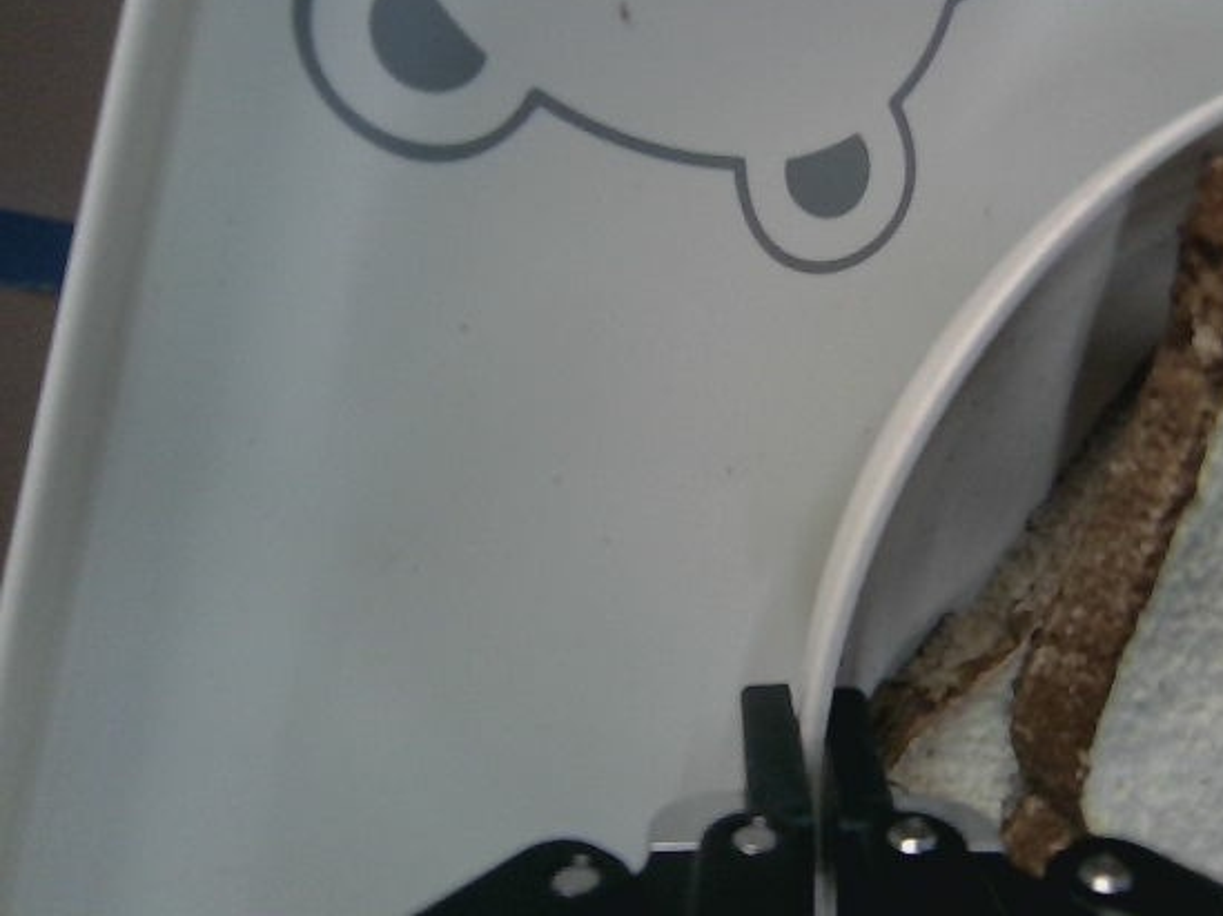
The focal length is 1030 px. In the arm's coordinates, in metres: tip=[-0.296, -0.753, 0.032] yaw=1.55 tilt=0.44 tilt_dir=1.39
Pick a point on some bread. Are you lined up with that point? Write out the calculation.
Bread: pixel (1199, 692)
Spot straight below the gripper: (711, 670)
Gap right in the image ≈ 0.061 m
Gap up in the image ≈ 0.006 m (measured parallel to the ground, though from here the point appears below the landing spot)
Image right, in the arm's axes = (cos(yaw), sin(yaw)) = (cos(1.55), sin(1.55)) = (0.021, 1.000)
Image up, in the arm's axes = (-sin(yaw), cos(yaw)) = (-1.000, 0.021)
Move = gap right × image right + gap up × image up = 0.061 × (0.021, 1.000) + 0.006 × (-1.000, 0.021) = (-0.005, 0.061) m
Target = tip + move = (-0.296, -0.753) + (-0.005, 0.061) = (-0.301, -0.692) m
Length of the move = √((-0.005)² + 0.061²) = 0.061 m
Lined up (within 0.02 m)? 0.061 ≥ 0.02, so no
